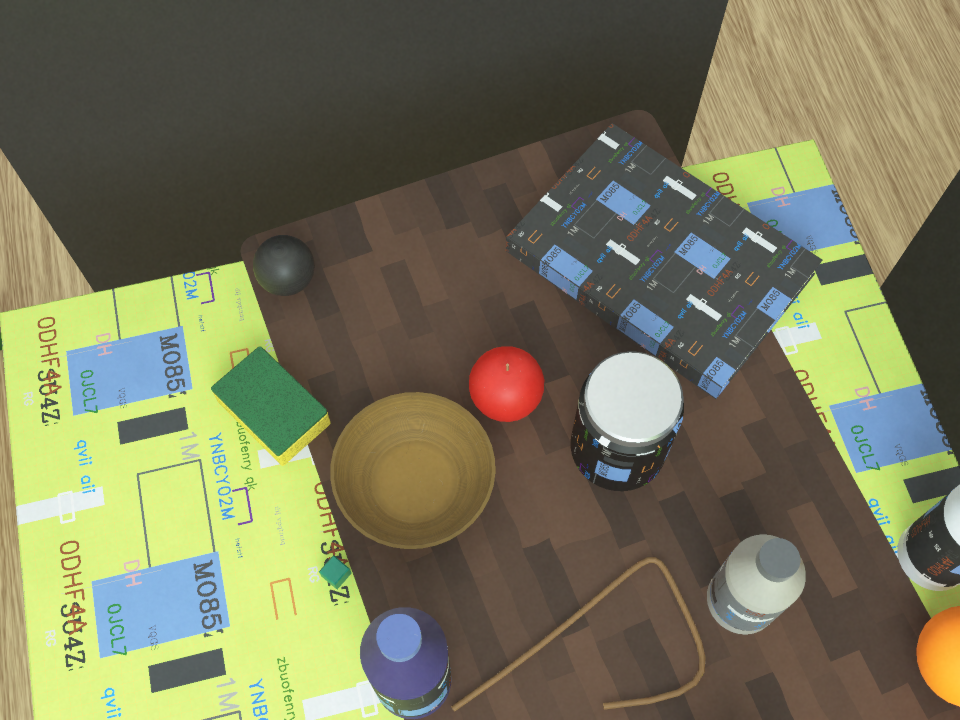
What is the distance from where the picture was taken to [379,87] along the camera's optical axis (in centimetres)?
131.5

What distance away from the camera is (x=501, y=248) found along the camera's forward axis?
110.6cm

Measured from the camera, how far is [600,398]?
910 millimetres

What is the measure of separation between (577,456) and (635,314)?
0.487ft

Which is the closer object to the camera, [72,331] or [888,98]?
[72,331]

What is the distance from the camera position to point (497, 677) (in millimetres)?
934

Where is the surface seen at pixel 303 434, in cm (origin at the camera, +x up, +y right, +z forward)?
(-6.5, -15.3, 99.8)

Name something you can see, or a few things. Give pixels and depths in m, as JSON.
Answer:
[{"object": "jar", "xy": [626, 420], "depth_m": 0.903}, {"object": "book", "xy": [663, 258], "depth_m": 1.070}]

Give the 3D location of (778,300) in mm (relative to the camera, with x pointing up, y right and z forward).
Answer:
(55, 274, 1052)

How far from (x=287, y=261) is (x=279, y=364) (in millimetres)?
95

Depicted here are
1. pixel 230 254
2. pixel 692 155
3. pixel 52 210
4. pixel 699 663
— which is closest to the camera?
pixel 699 663

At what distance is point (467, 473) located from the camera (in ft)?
3.285

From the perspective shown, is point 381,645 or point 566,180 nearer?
point 381,645

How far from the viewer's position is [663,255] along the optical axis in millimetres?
1072

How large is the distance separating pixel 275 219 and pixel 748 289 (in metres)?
0.693

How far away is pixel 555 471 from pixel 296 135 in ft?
1.888

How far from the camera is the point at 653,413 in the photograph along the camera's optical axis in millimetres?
905

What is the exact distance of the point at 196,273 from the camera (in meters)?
1.096
